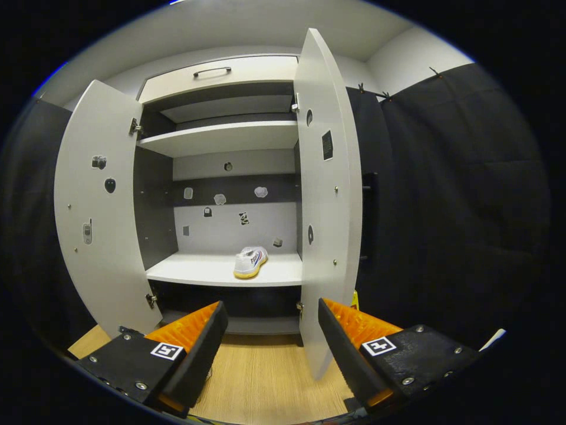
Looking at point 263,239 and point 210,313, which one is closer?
point 210,313

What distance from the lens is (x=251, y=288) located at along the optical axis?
2.463ft

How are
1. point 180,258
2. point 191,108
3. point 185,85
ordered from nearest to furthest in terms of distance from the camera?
1. point 185,85
2. point 191,108
3. point 180,258

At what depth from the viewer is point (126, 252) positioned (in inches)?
14.73

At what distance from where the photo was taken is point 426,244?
73.0 centimetres

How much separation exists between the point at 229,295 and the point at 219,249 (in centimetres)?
22.7

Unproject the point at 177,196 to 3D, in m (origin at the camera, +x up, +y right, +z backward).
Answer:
(0.079, -0.448, -0.708)

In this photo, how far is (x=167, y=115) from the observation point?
0.536 metres

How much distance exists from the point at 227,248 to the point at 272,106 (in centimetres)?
68.1

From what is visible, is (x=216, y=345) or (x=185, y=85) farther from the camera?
(x=185, y=85)

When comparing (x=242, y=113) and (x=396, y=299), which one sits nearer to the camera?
(x=242, y=113)

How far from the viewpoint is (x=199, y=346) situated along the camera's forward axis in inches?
2.82

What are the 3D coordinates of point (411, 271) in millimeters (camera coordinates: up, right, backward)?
(-349, 706, -791)

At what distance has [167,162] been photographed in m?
0.633

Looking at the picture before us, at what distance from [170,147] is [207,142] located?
13.8 centimetres

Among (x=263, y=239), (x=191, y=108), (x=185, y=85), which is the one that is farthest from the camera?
(x=263, y=239)

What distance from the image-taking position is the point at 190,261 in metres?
0.615

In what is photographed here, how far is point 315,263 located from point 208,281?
0.319 metres

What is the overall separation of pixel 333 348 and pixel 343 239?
140mm

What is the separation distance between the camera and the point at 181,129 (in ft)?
2.133

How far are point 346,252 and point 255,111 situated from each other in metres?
0.699

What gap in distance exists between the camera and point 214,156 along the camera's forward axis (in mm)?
709

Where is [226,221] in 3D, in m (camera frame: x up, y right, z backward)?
(-0.042, -0.231, -0.744)
